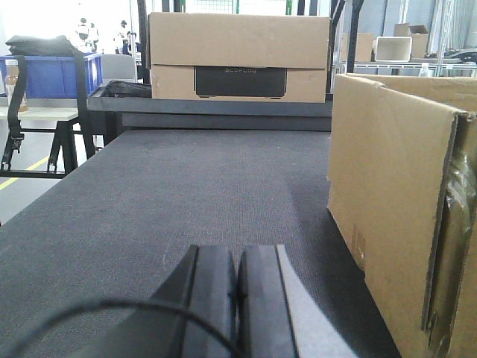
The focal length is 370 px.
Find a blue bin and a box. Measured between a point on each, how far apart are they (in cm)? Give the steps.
Blue bin: at (52, 74), depth ≈ 137.0 cm
Box: at (207, 56), depth ≈ 94.1 cm
Gap across the image ≈ 60.1 cm
Depth gap = 137.0 − 94.1 = 42.9 cm
Total distance = √(gap across the image² + depth gap²) = √(60.1² + 42.9²) = 73.8 cm
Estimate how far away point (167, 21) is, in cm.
92.2
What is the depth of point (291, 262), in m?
0.408
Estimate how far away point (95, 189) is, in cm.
59.9
